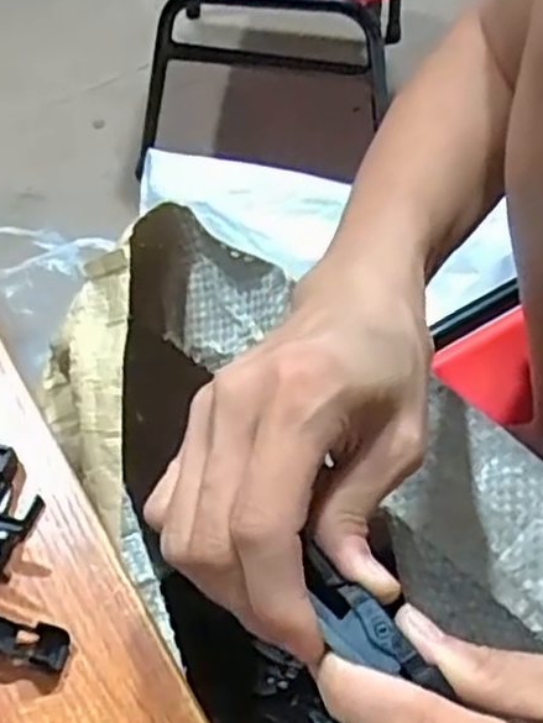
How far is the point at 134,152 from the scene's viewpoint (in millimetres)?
1258

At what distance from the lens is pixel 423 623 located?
0.738 feet

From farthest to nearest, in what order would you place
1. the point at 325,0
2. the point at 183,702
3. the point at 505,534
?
the point at 325,0 > the point at 505,534 > the point at 183,702

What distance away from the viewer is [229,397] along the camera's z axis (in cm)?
22.6

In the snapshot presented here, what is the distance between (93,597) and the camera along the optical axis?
277 millimetres

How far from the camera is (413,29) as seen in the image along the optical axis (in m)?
1.404

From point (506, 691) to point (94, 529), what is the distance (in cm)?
14.7

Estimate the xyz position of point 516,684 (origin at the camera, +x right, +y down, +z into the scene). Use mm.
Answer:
(61, 81, 211)

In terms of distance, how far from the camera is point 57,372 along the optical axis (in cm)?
39.0

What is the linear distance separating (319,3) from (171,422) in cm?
69.8

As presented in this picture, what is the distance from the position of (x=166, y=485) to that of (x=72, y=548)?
2.49 inches

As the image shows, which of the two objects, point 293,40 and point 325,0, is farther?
point 293,40

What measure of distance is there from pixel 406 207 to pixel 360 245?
26 millimetres

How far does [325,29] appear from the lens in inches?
56.16

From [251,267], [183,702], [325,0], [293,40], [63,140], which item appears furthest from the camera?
[293,40]

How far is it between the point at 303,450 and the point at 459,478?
0.141 meters

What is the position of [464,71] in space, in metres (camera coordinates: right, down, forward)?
(0.084, -0.127, 0.372)

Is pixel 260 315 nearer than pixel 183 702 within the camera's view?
No

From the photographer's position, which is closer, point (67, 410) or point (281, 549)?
point (281, 549)

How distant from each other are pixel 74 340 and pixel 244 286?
0.258 feet

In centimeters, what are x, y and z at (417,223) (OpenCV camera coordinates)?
(5.1, -4.9, 29.8)

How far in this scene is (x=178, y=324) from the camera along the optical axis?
1.288 feet

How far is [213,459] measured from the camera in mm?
221
